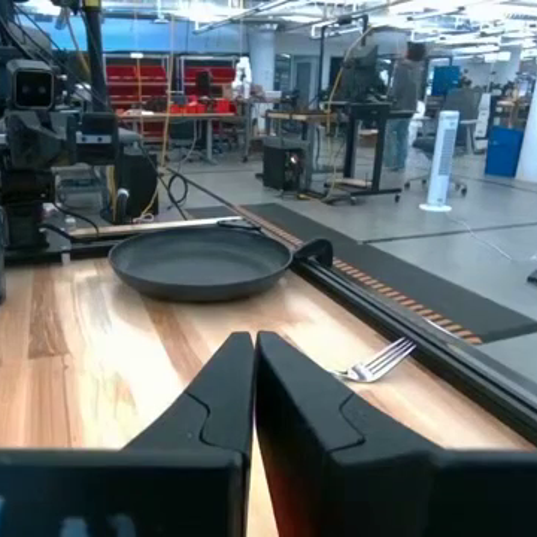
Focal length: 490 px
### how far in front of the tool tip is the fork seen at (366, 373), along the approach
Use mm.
Around 283 millimetres.

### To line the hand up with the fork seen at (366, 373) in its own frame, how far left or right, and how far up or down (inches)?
Right 5.2 inches, down 7.2 inches.

